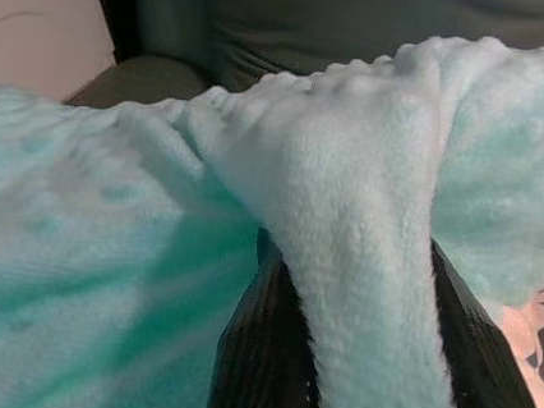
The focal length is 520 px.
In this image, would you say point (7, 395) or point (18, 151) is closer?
point (7, 395)

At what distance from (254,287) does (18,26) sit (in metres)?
0.731

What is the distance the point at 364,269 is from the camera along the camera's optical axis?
0.207ft

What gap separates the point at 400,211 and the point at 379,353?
1.8cm

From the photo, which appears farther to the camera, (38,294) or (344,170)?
(38,294)

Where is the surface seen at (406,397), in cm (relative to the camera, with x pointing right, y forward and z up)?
(1.5, 6.0, -2.2)

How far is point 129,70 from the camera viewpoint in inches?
33.25

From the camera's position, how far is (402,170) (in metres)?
0.069

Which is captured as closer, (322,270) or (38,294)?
(322,270)

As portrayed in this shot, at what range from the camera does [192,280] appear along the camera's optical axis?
109 millimetres

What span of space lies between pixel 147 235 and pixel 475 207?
0.232 ft

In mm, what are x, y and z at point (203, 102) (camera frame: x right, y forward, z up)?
(-19, 145, 28)

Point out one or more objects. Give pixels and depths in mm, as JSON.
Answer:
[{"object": "plush cover", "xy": [369, 337], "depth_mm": 62}]

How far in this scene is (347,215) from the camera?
0.065 m

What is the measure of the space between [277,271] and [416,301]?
0.69 inches

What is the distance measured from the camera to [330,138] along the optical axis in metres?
0.073

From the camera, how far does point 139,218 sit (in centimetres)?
11.8

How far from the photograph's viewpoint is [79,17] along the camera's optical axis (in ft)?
2.595
